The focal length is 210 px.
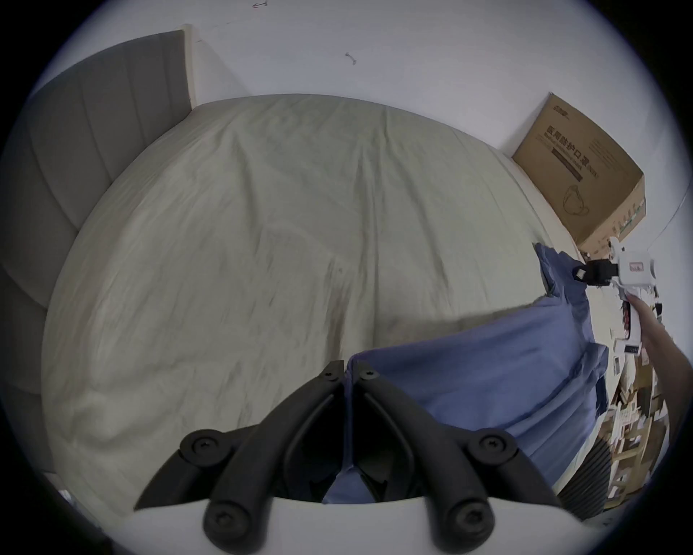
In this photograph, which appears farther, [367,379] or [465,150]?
[465,150]

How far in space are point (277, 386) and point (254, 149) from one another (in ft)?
1.174

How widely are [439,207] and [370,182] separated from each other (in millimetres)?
113

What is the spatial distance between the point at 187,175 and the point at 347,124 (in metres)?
0.362

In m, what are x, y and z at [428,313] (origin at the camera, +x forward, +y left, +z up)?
(0.194, -0.082, -0.035)

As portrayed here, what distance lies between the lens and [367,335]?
0.173 m

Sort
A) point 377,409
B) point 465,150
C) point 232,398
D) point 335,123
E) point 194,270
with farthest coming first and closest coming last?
point 465,150, point 335,123, point 194,270, point 232,398, point 377,409

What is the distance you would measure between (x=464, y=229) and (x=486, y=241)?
0.146ft

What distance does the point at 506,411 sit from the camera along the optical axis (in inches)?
6.12

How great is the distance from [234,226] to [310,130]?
29.3 centimetres

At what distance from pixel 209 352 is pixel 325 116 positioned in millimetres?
544

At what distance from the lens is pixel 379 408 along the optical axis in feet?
0.221

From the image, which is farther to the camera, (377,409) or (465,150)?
(465,150)

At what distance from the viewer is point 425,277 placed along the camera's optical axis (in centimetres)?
21.4

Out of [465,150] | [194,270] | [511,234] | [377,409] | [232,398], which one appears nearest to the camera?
[377,409]

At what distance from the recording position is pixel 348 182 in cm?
27.2

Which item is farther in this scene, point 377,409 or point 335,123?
point 335,123

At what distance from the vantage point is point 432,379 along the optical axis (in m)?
0.165

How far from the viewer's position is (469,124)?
25.36 inches

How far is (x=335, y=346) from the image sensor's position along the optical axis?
0.164 meters

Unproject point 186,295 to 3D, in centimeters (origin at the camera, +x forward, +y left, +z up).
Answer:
(15.6, 15.3, -1.6)

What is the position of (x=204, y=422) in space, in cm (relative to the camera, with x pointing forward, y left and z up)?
(11.0, 11.4, -11.5)

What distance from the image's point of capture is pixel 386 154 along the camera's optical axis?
0.344 m
